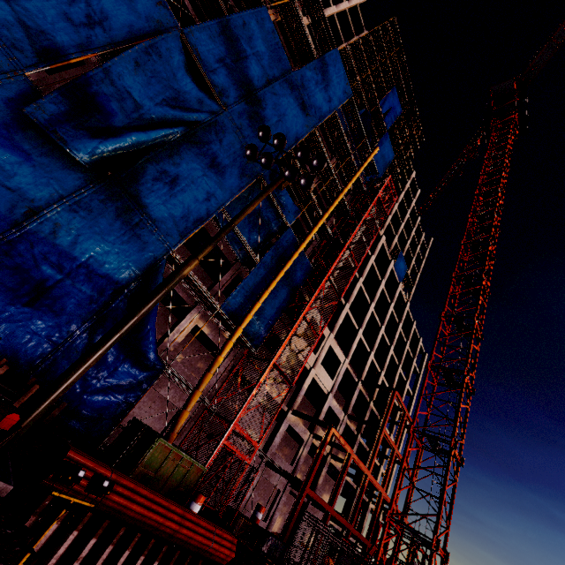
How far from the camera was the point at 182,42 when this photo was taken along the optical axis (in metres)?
14.8

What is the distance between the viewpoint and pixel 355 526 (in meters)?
37.7

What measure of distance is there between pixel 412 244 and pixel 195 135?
52644 millimetres

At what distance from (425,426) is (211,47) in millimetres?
25880

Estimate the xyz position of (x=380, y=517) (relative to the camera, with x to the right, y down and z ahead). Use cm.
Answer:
(1171, 2824, 3391)

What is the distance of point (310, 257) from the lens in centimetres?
2672

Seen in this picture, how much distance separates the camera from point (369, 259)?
108ft

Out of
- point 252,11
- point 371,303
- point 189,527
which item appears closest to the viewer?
point 189,527

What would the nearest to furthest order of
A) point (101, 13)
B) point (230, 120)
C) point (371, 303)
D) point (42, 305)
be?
point (42, 305), point (101, 13), point (230, 120), point (371, 303)

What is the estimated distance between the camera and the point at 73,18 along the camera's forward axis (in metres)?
11.1

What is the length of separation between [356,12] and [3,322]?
54.5m

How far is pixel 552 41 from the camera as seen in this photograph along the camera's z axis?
46750 millimetres

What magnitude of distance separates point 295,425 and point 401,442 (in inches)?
952

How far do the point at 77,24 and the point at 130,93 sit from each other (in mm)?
2721

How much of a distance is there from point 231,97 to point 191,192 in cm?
669

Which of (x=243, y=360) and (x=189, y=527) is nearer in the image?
(x=189, y=527)

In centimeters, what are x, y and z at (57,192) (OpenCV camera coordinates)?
(-849, -339, 1068)

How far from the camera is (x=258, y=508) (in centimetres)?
1570

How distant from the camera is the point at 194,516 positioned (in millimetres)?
8359

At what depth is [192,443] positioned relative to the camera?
14625 millimetres

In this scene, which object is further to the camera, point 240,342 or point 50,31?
point 240,342

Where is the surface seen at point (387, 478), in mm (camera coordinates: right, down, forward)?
(9779, 18278, 26406)

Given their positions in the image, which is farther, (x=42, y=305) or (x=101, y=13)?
(x=101, y=13)
